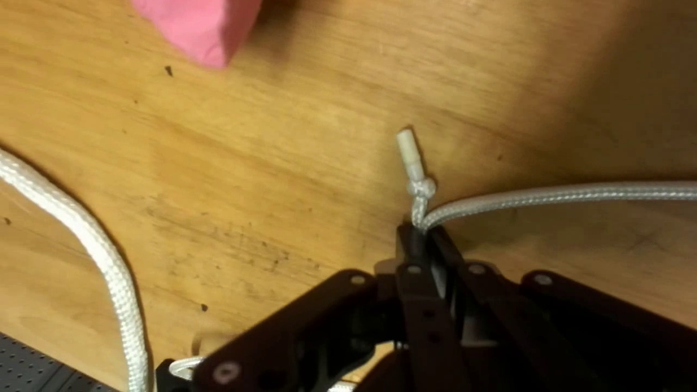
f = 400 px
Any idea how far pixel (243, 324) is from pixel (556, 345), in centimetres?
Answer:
19.9 cm
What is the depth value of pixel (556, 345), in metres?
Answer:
0.086 m
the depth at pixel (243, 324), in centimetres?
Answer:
24.5 cm
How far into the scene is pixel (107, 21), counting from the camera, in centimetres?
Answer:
17.5 cm
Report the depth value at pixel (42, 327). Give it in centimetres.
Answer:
32.9 cm
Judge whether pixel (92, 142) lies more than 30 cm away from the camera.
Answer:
no
